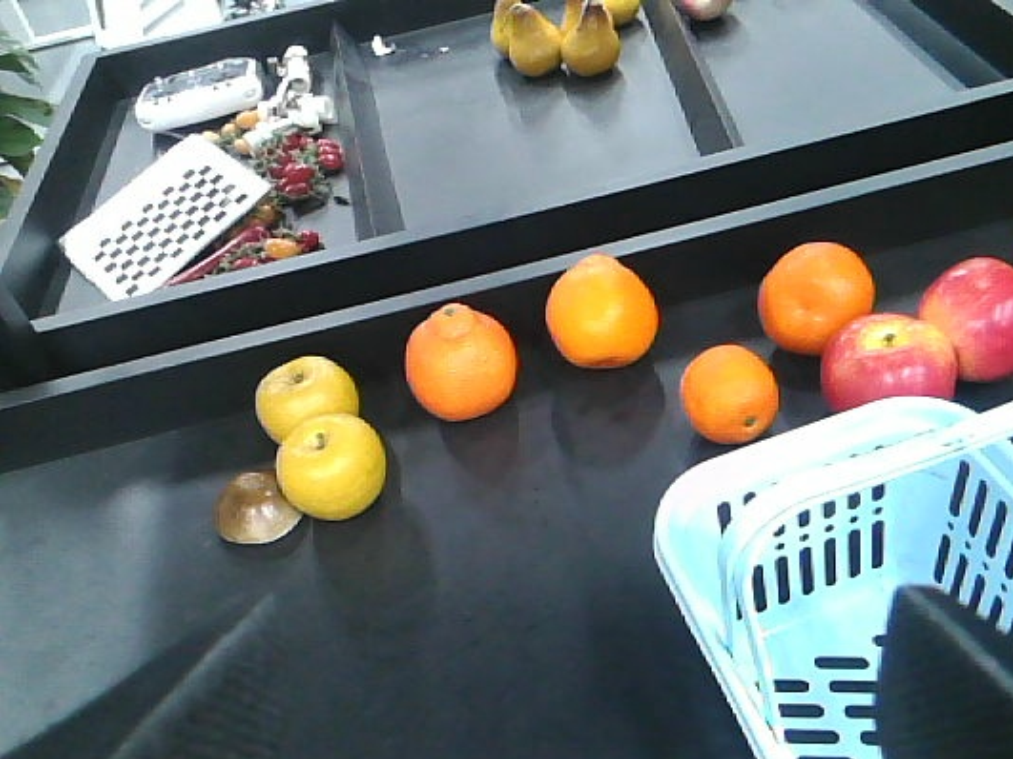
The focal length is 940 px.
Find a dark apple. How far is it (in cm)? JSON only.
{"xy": [886, 353], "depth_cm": 66.2}
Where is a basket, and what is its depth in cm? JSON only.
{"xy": [764, 538], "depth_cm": 38.1}
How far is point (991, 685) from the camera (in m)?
0.092
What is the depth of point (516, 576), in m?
0.672
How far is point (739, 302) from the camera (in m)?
0.856
